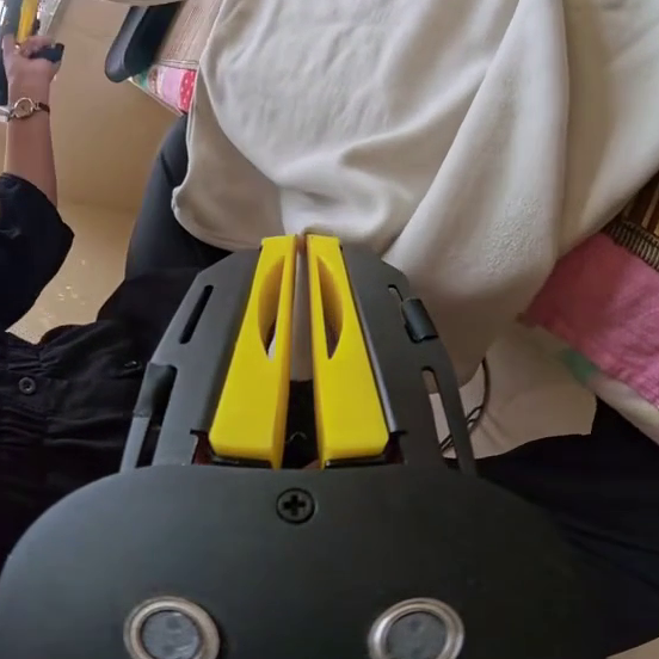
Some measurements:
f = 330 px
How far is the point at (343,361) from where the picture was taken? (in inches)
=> 3.2 in.
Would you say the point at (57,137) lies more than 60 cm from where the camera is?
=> Yes.
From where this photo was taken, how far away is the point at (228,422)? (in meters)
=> 0.067 m.
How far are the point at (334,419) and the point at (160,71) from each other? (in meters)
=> 0.816 m.
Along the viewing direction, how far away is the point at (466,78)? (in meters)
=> 0.183 m.
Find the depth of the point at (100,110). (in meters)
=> 1.122 m.
